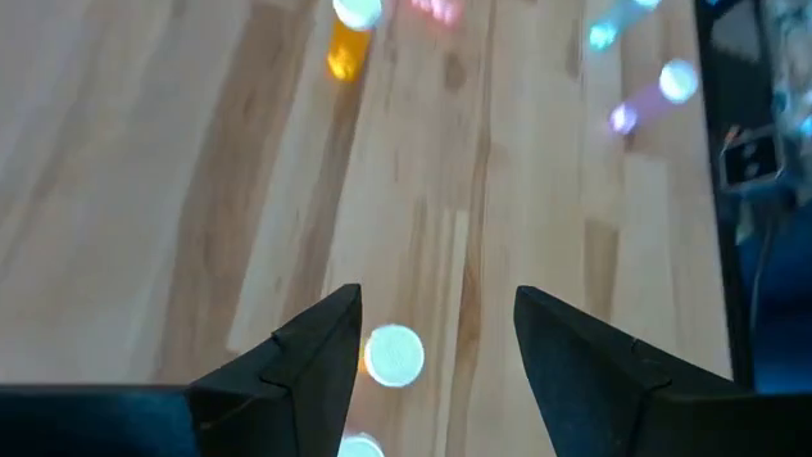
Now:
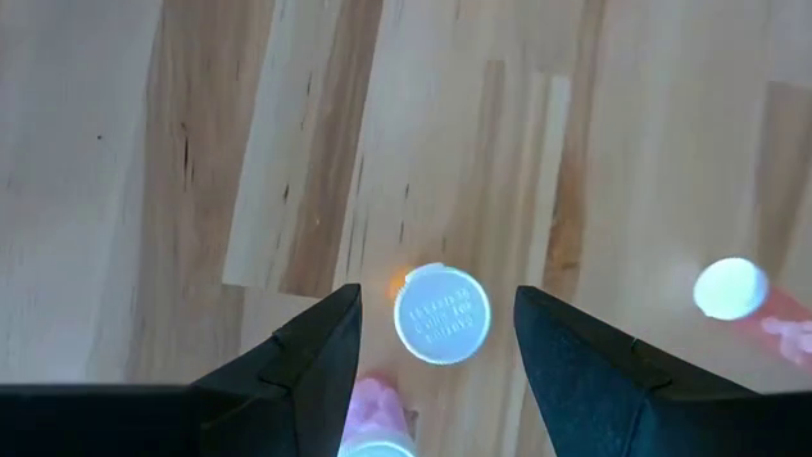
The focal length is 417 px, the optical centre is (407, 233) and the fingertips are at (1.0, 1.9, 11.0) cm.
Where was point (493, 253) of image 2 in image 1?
[423, 327]
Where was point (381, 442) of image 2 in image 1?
[358, 438]
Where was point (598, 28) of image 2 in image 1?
[484, 175]
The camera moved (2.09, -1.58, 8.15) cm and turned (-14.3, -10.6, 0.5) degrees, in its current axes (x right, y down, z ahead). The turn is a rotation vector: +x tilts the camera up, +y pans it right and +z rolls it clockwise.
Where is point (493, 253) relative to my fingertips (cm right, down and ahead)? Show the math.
In image 1: (423, 327)
Lens distortion: small
With the camera's turn undone = (423, 327) rotated by (14.3, 10.6, -0.5) degrees = (501, 222)
Disparity in y = 222 - 253 = -31 px
Pixels from centre = 222 - 233 = -11 px
Depth = (focal length × move down - pixels from centre × move ahead) / disparity = (417 × (-1.58) - (-11) × 8.15) / (-31) = (-658.86 - (-89.65)) / (-31) = -569.21 / (-31) = 18.4 cm
Right of the camera = (x - centre x) × depth / focal length = (493 - 407) × 18.4 / 417 = 3.8 cm
Down from the camera = (y - centre y) × depth / focal length = (253 - 233) × 18.4 / 417 = 0.9 cm
From the fingertips = (right, down, depth) - fingertips = (3.8, 0.9, 18.4) - (1.0, 1.9, 11.0) = (2.8, -1.0, 7.4) cm
If I closed now, would that point be between the fingertips? no
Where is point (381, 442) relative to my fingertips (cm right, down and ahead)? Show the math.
In image 1: (358, 438)
Lens distortion: small
With the camera's turn undone = (358, 438) rotated by (14.3, 10.6, -0.5) degrees = (438, 320)
Disparity in y = 320 - 442 = -122 px
Pixels from centre = 320 - 233 = 87 px
Depth = (focal length × move down - pixels from centre × move ahead) / disparity = (417 × (-1.58) - 87 × 8.15) / (-122) = (-658.86 - 709.05) / (-122) = -1367.91 / (-122) = 11.2 cm
Right of the camera = (x - centre x) × depth / focal length = (381 - 407) × 11.2 / 417 = -0.7 cm
Down from the camera = (y - centre y) × depth / focal length = (442 - 233) × 11.2 / 417 = 5.6 cm
From the fingertips = (right, down, depth) - fingertips = (-0.7, 5.6, 11.2) - (1.0, 1.9, 11.0) = (-1.7, 3.7, 0.2) cm
If I closed now, would that point be between the fingertips? no
